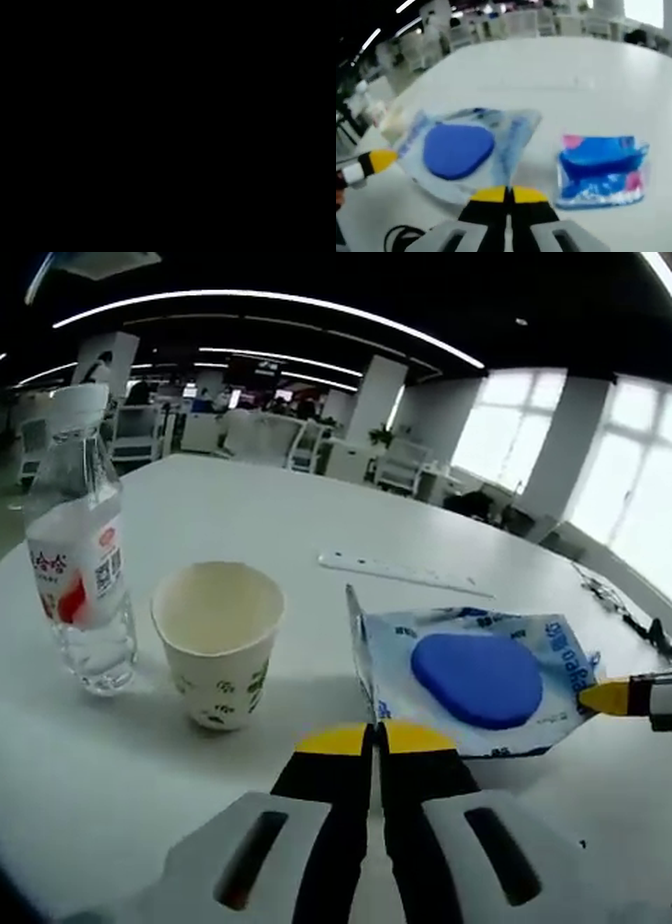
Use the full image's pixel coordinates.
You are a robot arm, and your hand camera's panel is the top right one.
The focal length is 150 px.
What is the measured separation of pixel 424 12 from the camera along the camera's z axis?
298.8cm

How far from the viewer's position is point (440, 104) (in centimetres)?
37.3

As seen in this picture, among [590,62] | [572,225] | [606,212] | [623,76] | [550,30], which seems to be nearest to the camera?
[572,225]

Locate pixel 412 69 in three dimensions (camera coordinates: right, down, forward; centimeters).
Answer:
(-196.7, -118.8, 251.7)

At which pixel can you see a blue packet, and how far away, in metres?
(602, 167), 0.142 metres

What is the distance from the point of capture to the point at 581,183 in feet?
0.489

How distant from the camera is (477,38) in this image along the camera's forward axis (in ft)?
9.266

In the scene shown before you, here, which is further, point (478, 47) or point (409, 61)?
point (409, 61)

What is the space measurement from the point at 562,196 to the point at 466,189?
0.349ft

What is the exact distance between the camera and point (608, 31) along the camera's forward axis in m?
1.849

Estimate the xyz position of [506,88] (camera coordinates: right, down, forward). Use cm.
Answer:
(0.5, -9.2, 35.6)

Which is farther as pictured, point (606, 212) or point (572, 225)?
point (606, 212)

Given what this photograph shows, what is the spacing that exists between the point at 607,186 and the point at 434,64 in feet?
10.594

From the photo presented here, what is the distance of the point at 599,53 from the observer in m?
0.439

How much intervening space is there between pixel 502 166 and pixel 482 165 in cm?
2.4

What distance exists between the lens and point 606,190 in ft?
0.443

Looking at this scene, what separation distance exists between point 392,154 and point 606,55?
2.301 ft

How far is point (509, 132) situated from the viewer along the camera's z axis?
16.1cm
